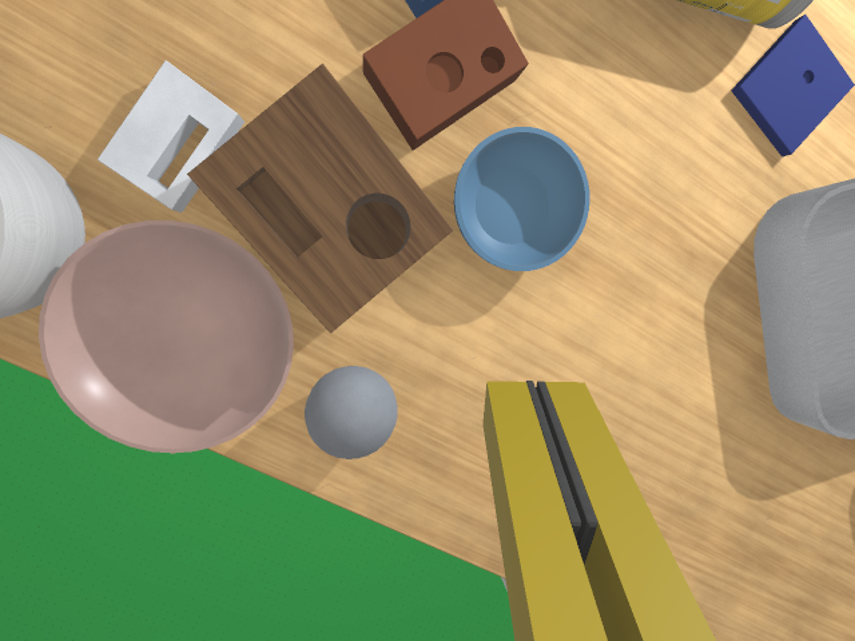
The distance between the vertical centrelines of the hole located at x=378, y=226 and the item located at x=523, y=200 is 4.3 in.
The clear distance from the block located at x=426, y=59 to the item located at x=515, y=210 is 1.0 in.
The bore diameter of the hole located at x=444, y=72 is 1.0 in.
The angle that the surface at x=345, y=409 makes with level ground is 23°.
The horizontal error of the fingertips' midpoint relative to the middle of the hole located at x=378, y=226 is 2.5 in.
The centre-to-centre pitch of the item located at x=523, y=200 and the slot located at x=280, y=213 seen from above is 6.6 in.
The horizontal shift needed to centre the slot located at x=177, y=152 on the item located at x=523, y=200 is 9.6 in.
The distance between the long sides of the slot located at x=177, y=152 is 0.6 in.
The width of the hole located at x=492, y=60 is 0.7 in.
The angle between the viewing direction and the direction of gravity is 11°.
